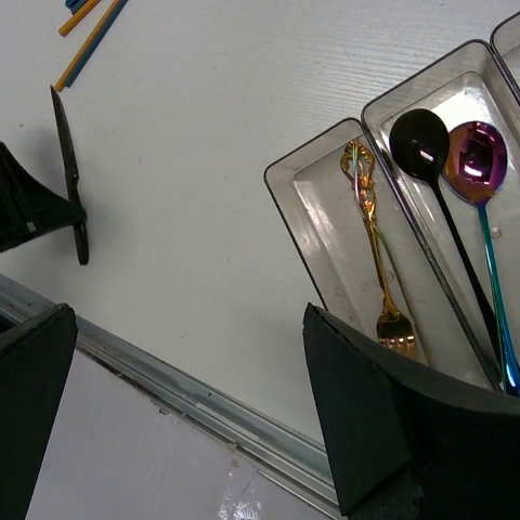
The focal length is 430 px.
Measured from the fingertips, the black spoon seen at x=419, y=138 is 255 millimetres away.
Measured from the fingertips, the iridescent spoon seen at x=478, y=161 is 253 millimetres away.
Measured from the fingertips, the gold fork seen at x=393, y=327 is 244 millimetres away.
